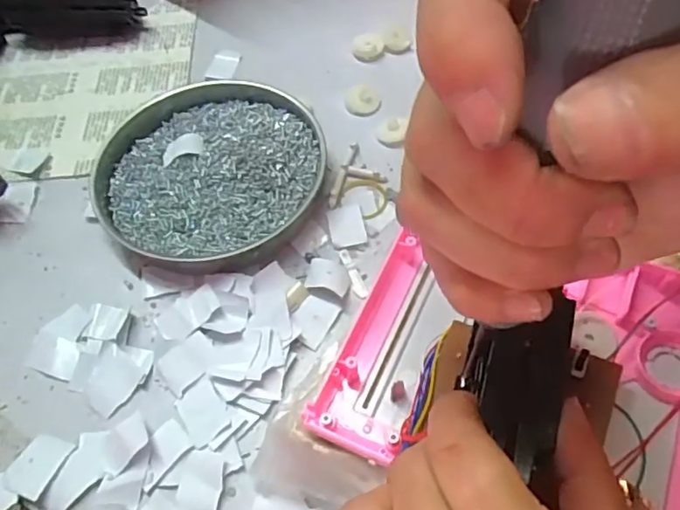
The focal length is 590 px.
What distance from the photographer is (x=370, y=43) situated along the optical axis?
42.1 cm

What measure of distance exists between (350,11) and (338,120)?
112 mm

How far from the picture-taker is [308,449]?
0.247 meters

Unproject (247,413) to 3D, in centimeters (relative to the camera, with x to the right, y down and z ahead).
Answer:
(-4.5, 7.8, 28.9)

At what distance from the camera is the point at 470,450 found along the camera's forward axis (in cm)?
17.7

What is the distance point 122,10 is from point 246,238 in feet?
0.741

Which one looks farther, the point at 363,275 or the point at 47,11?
the point at 47,11

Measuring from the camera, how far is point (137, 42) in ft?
1.476

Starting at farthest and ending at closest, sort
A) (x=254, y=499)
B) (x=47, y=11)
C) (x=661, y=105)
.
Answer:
(x=47, y=11)
(x=254, y=499)
(x=661, y=105)

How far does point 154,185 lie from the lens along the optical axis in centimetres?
36.1

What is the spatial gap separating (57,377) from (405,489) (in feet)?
0.672

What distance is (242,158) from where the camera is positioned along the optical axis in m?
0.366

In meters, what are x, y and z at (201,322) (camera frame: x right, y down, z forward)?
(-0.073, 0.036, 0.310)

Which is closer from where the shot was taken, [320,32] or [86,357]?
[86,357]

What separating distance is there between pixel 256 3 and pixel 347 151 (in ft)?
0.582

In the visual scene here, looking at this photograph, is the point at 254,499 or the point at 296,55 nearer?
the point at 254,499

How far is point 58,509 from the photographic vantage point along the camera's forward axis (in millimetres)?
272

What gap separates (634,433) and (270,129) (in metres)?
0.257

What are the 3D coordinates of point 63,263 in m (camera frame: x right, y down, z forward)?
(-0.162, 0.005, 0.347)

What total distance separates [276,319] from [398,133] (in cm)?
14.8

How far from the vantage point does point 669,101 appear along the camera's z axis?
9.9 centimetres

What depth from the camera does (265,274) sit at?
322 mm

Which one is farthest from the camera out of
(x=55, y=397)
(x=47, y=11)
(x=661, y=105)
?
(x=47, y=11)
